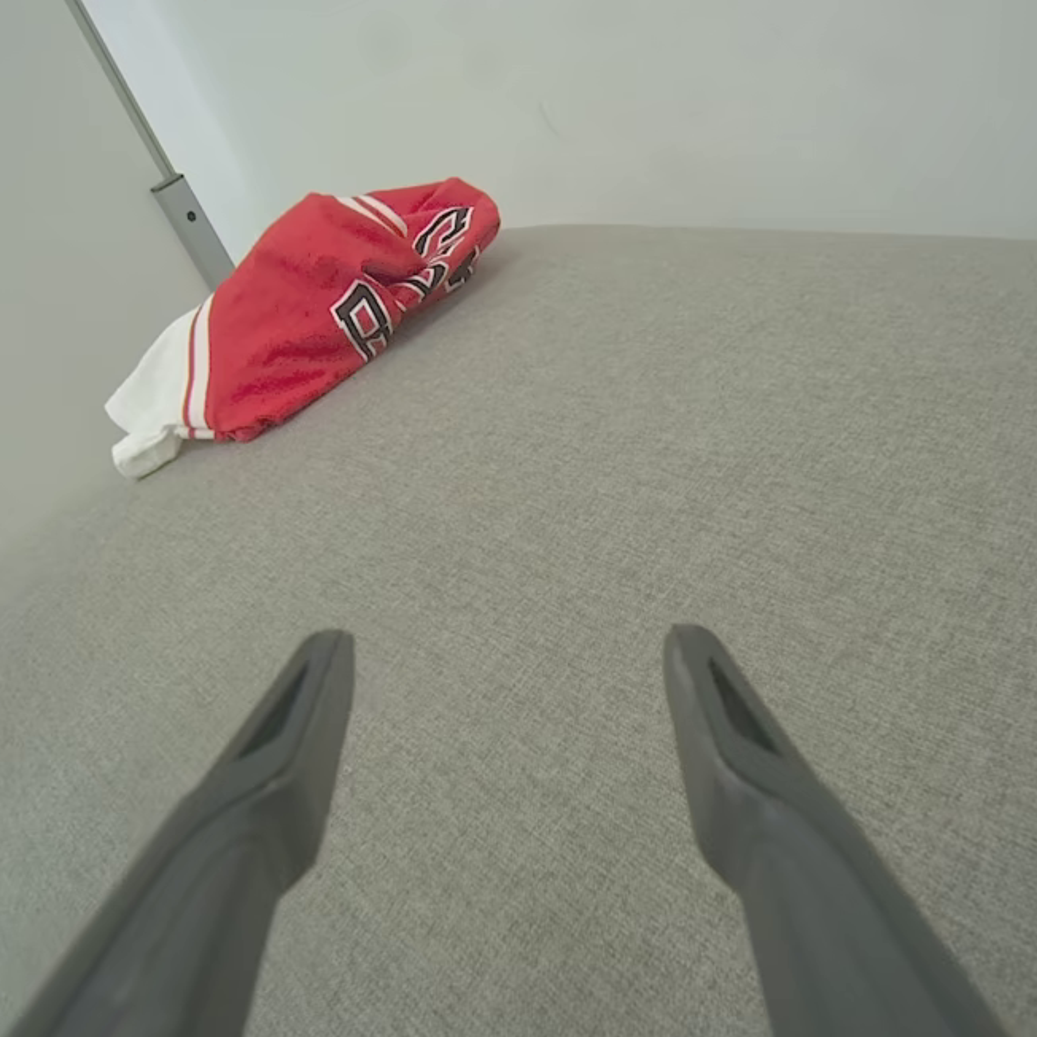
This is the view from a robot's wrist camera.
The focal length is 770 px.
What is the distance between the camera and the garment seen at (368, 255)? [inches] Its depth is about 14.8in.
